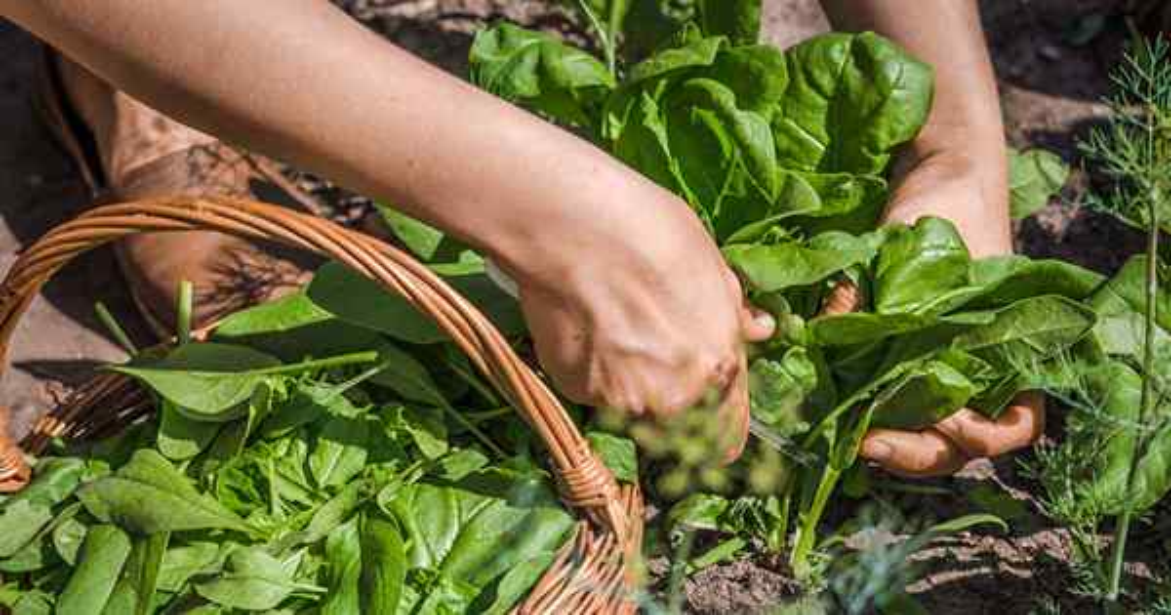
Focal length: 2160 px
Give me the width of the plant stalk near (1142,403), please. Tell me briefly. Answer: The plant stalk near (1142,403): about 0.6 cm.
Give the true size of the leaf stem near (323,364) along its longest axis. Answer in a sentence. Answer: I'd say 7.1 cm.
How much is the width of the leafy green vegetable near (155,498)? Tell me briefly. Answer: Somewhere near 4.3 cm.
